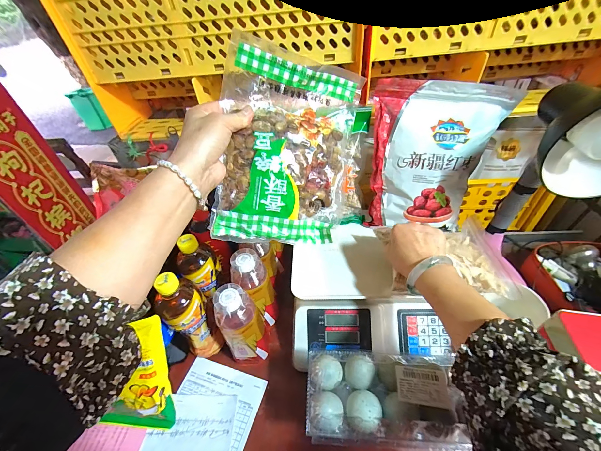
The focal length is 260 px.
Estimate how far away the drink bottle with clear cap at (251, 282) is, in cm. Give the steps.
Edges: (230, 258), (277, 311)
Physical span ≈ 12.6 cm
Apparent span = √((277 - 230)² + (311 - 258)²) = 71 px
Distance = focal length · physical span / apparent span = 260 · 12.6 / 71 = 46.1 cm
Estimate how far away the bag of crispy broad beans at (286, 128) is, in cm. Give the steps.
Edges: (239, 30), (239, 241)
Physical span ≈ 26.1 cm
Apparent span = 241 - 30 = 211 px
Distance = focal length · physical span / apparent span = 260 · 26.1 / 211 = 32.2 cm
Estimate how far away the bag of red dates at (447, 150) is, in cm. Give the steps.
Edges: (372, 94), (525, 94)
Physical span ≈ 27.8 cm
Apparent span = 525 - 372 = 153 px
Distance = focal length · physical span / apparent span = 260 · 27.8 / 153 = 47.2 cm
